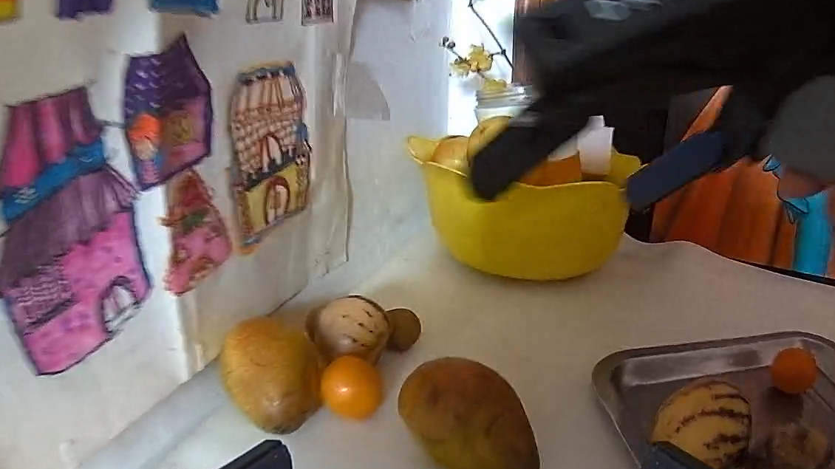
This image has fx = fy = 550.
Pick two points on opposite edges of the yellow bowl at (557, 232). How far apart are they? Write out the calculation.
Physical size: about 16.1 cm
Edge pixels: (429, 205), (626, 219)
Size in pixels = sqrt((626 - 429)^2 + (219 - 205)^2) = 197 px
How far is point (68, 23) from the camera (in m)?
0.14
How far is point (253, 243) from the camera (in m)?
0.29
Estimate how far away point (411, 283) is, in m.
0.44
